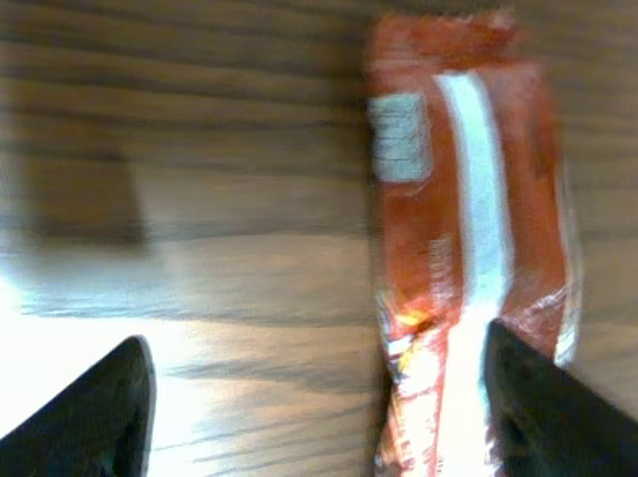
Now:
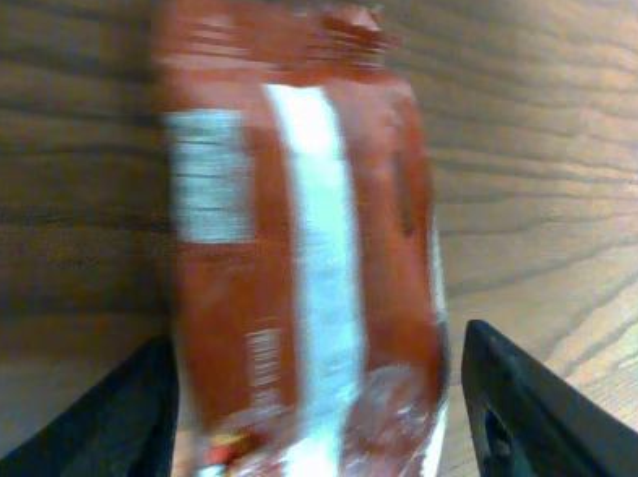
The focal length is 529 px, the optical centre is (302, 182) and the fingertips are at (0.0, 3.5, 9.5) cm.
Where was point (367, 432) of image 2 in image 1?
[516, 315]
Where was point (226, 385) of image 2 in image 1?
[413, 276]
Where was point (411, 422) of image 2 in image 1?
[548, 309]
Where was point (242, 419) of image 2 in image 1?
[424, 301]
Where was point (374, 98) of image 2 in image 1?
[509, 79]
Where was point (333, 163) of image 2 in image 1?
[482, 126]
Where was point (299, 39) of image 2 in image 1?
[454, 41]
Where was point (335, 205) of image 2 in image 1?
[484, 156]
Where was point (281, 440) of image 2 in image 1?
[451, 318]
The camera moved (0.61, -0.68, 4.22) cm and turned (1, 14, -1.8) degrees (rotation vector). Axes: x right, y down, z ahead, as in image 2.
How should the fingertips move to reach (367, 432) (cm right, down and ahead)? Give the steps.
Match in image 1: (516, 315)
Lens distortion: small
Corrected for the turn = (516, 315) rotated by (-1, -14, 1.8) degrees = (373, 320)
Parallax in y = 320 - 432 = -112 px
Pixels from centre = 320 - 182 = 138 px
Depth = (focal length * move down - pixels from centre * move ahead) / parallax = (529 * (-0.68) - 138 * 4.22) / (-112) = (-359.72 - 582.36) / (-112) = -942.08 / (-112) = 8.4 cm
Right of the camera = (x - centre x) * depth / focal length = (367 - 302) * 8.4 / 529 = 1.0 cm
Down from the camera = (y - centre y) * depth / focal length = (432 - 182) * 8.4 / 529 = 4.0 cm
Offset = (right, down, depth) - fingertips = (1.0, 4.0, 8.4) - (0.0, 3.5, 9.5) = (1.0, 0.5, -1.1) cm
Between the fingers? yes
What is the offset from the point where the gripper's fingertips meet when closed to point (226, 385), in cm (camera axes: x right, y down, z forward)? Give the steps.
Match in image 1: (413, 276)
Lens distortion: small
Corrected for the turn = (413, 276) rotated by (-1, -14, 1.8) degrees = (279, 285)
Parallax in y = 285 - 385 = -100 px
Pixels from centre = 285 - 182 = 103 px
Depth = (focal length * move down - pixels from centre * move ahead) / parallax = (529 * (-0.68) - 103 * 4.22) / (-100) = (-359.72 - 434.66) / (-100) = -794.38 / (-100) = 7.9 cm
Right of the camera = (x - centre x) * depth / focal length = (226 - 302) * 7.9 / 529 = -1.1 cm
Down from the camera = (y - centre y) * depth / focal length = (385 - 182) * 7.9 / 529 = 3.0 cm
Offset = (right, down, depth) - fingertips = (-1.1, 3.0, 7.9) - (0.0, 3.5, 9.5) = (-1.1, -0.5, -1.6) cm
Between the fingers? maybe
